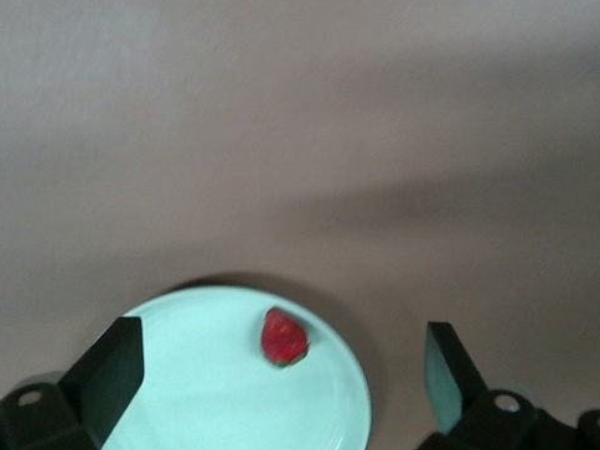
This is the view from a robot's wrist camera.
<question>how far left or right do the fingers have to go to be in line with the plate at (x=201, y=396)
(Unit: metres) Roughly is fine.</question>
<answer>Roughly 0.07 metres left.</answer>
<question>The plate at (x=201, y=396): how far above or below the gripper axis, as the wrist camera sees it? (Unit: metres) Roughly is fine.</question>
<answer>Looks like 0.11 metres down.</answer>
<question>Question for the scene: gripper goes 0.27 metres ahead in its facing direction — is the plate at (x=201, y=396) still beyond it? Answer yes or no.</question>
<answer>no</answer>
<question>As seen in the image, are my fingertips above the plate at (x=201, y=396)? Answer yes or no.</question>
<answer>Yes.</answer>
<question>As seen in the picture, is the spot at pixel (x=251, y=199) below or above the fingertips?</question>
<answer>The spot at pixel (x=251, y=199) appears above the fingertips in the picture.</answer>
